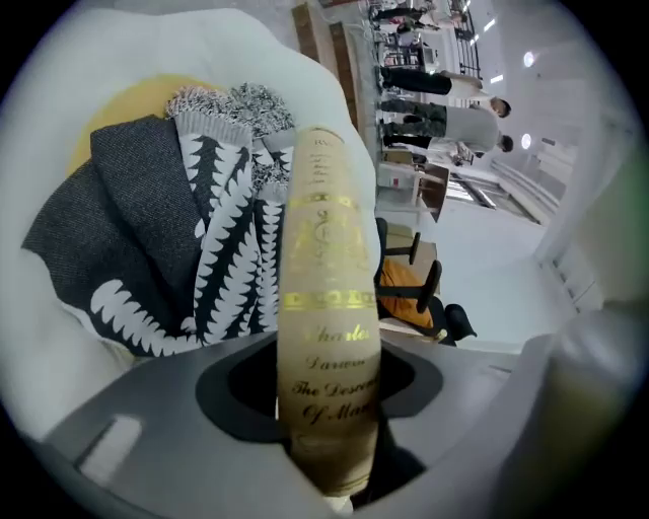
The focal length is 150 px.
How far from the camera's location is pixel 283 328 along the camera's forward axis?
0.079 m

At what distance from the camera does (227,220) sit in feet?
0.631

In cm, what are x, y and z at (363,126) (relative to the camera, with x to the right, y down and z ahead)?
(36.5, -109.8, 103.3)

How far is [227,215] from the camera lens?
191 millimetres

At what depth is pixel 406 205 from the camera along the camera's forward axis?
1654mm

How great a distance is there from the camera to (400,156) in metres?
2.008

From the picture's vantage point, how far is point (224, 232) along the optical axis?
7.50 inches

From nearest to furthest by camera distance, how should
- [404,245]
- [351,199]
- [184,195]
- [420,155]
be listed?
[351,199]
[184,195]
[404,245]
[420,155]

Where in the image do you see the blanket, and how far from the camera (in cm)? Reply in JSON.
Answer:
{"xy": [218, 254], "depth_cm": 18.8}

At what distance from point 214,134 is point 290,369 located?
0.273 m

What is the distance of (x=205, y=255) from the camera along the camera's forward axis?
0.574ft

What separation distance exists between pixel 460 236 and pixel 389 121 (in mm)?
1629

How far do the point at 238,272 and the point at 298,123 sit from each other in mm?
291

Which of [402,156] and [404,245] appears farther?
[402,156]

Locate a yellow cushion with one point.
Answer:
(133, 102)

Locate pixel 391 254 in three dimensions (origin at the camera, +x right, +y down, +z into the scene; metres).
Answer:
(0.542, -0.011, 1.094)

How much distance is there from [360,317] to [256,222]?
9.05 inches

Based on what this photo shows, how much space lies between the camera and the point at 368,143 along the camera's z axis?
1238 millimetres

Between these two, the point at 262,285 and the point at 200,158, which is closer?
the point at 200,158
